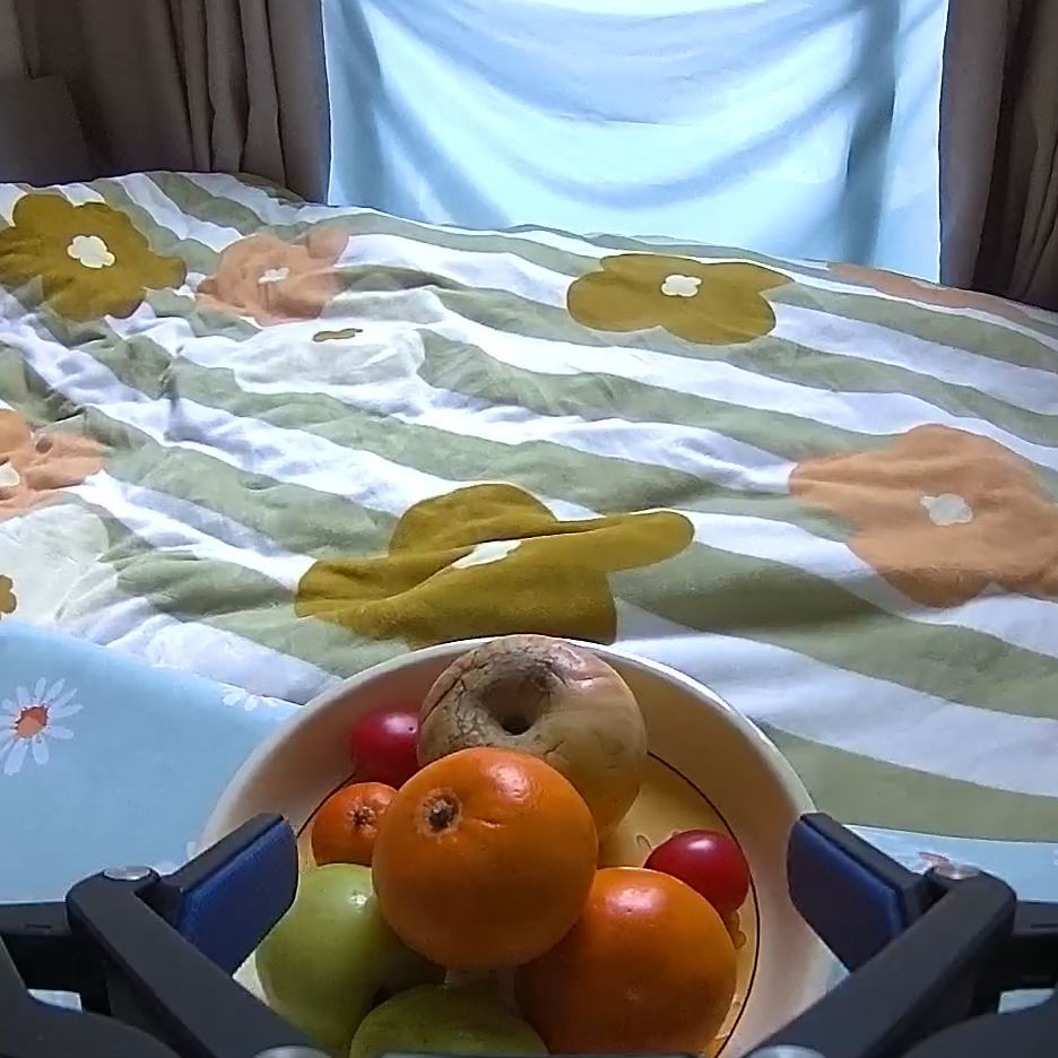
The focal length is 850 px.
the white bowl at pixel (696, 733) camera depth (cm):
29
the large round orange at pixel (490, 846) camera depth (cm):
19
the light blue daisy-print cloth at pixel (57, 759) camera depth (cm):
32
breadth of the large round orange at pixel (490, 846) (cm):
5
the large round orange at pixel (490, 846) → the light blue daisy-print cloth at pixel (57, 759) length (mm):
235
